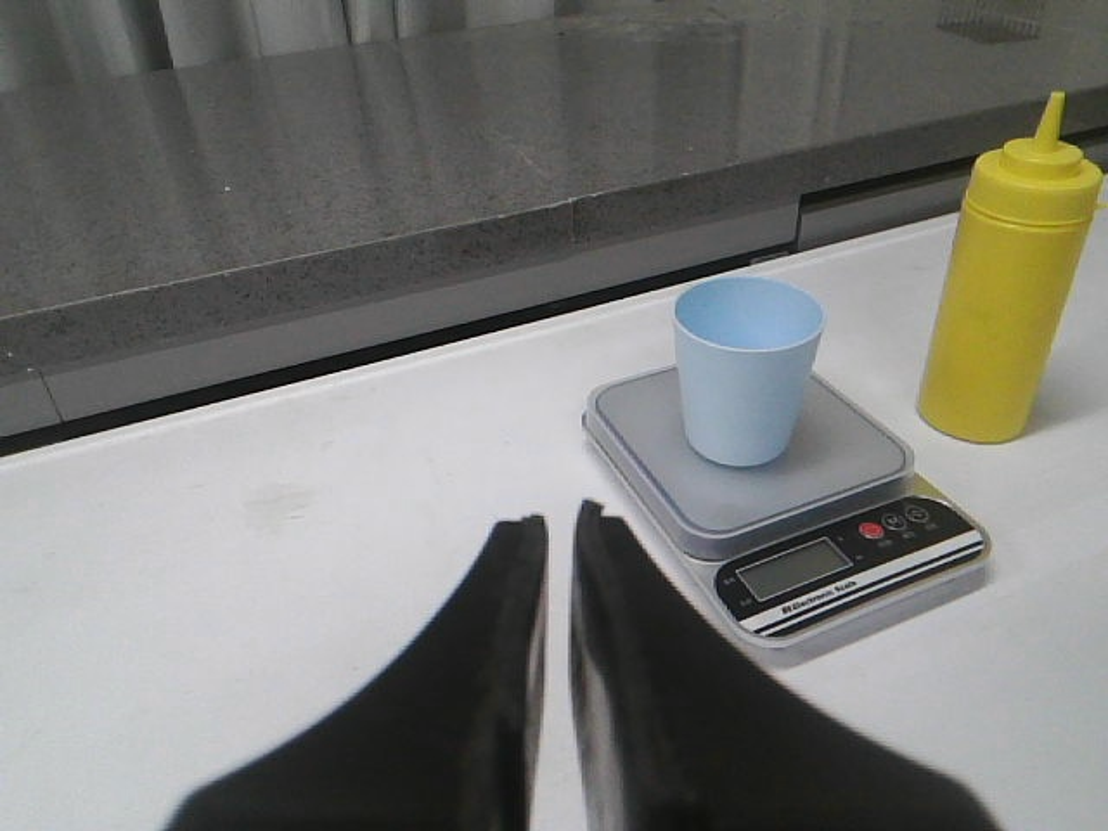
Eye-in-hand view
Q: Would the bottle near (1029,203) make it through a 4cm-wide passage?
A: no
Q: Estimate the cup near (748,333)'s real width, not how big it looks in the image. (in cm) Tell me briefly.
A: Something like 6.5cm.
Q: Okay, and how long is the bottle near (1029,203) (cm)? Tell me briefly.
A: 19.9cm, roughly.
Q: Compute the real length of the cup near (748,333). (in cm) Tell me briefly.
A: Around 10.1cm long.
